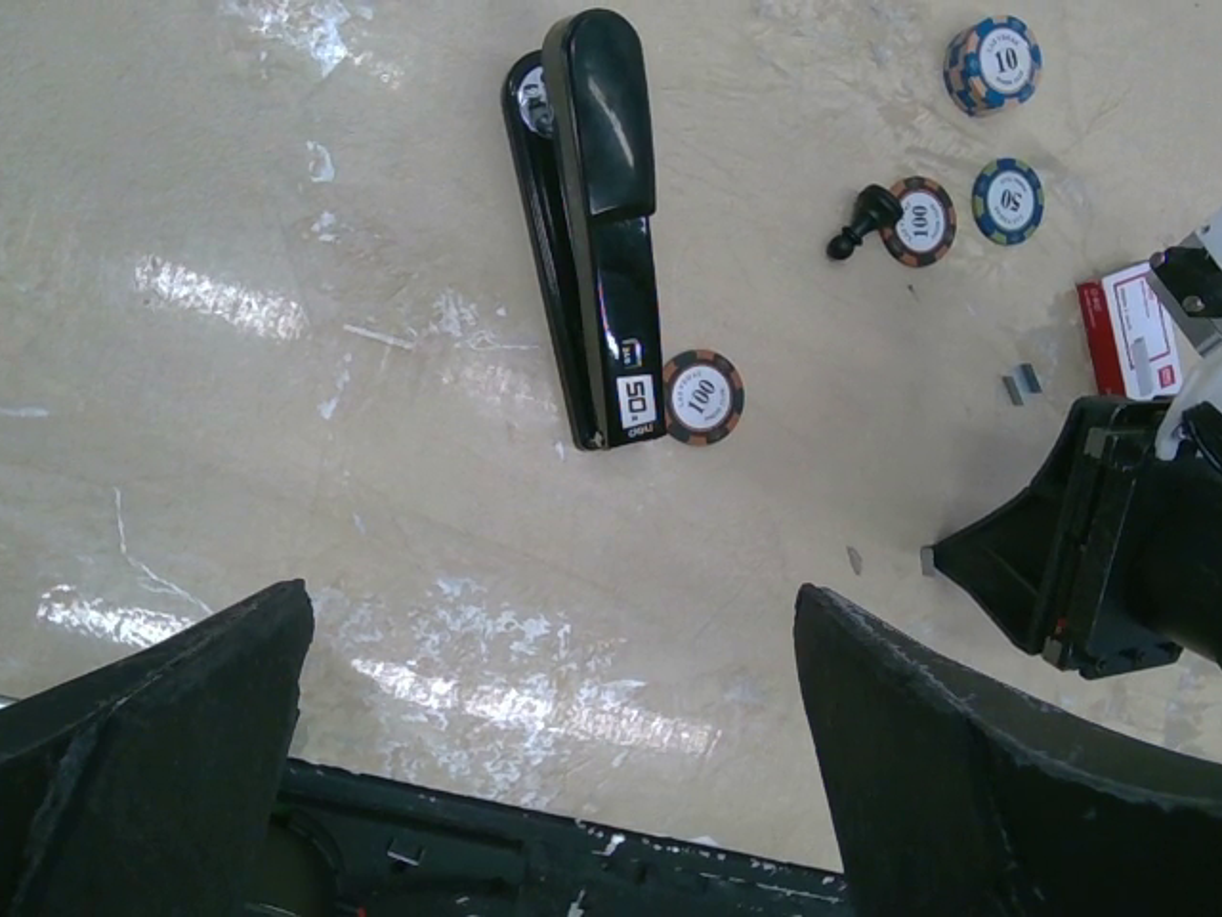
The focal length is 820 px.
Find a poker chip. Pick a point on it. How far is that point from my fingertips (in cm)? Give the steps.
Where the fingertips would meet: at (552, 600), depth ~ 14.8 cm
Poker chip: at (705, 392), depth ~ 34.2 cm
Forward = object depth - fingertip depth = 34.2 - 14.8 = 19.4 cm
Right of the fingertips ~ 5.3 cm
Down from the fingertips ~ -5.5 cm
Total distance = sqrt(forward**2 + right**2 + down**2) = sqrt(19.4**2 + 5.3**2 + (-5.5)**2) = 20.8 cm
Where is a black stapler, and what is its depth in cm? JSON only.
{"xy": [575, 86], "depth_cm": 25.2}
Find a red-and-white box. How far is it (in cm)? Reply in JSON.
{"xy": [1133, 344], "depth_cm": 39.2}
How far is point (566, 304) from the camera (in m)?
0.315
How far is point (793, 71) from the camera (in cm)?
34.5
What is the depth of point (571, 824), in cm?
34.0
